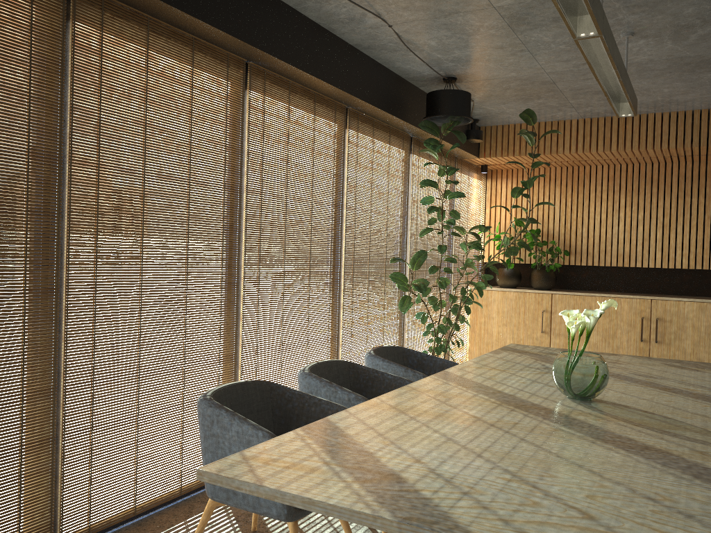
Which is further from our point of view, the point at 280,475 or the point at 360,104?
the point at 360,104

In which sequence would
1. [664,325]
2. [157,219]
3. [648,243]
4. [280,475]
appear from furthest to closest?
[648,243]
[664,325]
[157,219]
[280,475]

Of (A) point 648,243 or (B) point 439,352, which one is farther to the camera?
(A) point 648,243

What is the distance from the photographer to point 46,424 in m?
3.21

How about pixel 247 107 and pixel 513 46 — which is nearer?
pixel 247 107

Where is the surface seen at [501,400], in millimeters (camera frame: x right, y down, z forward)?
(766, 704, 3225)

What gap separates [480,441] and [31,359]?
226cm

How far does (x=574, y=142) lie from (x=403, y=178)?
2.48 m

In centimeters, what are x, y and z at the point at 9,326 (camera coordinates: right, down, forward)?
(-170, 30, 303)

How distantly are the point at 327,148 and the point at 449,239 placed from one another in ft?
10.5

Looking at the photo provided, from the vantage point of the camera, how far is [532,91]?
21.7ft

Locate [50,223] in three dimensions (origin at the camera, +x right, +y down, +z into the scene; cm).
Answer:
(-158, -23, 320)

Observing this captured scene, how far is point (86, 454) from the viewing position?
3436 mm

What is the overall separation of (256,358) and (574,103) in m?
4.75

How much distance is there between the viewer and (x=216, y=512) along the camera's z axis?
393 cm

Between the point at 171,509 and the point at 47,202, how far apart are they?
208 cm

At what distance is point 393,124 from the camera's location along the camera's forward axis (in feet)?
21.3

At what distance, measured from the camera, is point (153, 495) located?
387 cm

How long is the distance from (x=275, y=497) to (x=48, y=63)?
8.31ft

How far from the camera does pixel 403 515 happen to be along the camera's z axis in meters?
1.74

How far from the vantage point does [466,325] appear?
29.4 feet

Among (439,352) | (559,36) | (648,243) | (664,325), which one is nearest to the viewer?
(559,36)

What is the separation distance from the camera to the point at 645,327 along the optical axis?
7.89 meters
